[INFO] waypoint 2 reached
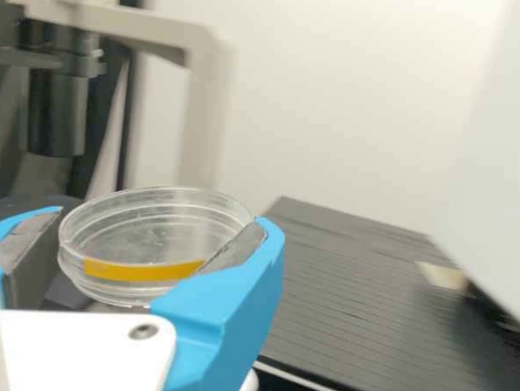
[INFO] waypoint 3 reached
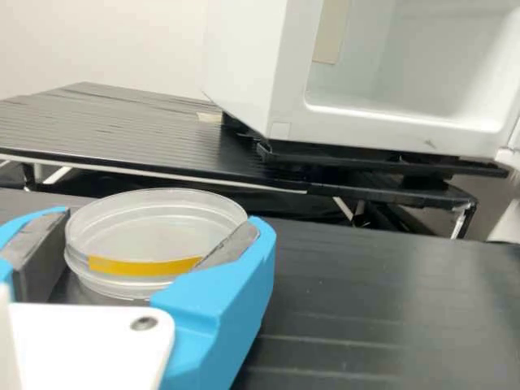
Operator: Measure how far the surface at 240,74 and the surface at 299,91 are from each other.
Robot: Approximately 4.8 inches.
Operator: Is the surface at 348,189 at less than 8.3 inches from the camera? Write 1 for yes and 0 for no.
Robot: 0
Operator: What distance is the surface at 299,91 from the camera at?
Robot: Approximately 14.9 inches.
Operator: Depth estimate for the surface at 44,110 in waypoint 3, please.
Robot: The camera is 20.8 inches from the surface at 44,110 in waypoint 3.
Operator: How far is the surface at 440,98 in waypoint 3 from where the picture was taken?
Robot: Its depth is about 24.1 inches.
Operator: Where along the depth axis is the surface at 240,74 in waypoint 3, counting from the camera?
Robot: Approximately 18.5 inches.
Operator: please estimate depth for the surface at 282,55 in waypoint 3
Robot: The surface at 282,55 in waypoint 3 sits about 14.2 inches away.
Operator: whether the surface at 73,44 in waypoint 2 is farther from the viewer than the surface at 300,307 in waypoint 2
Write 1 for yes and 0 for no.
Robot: 0
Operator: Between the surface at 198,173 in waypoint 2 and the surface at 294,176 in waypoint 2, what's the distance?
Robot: approx 28.2 inches
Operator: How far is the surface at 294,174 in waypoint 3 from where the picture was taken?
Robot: 17.0 inches, roughly.
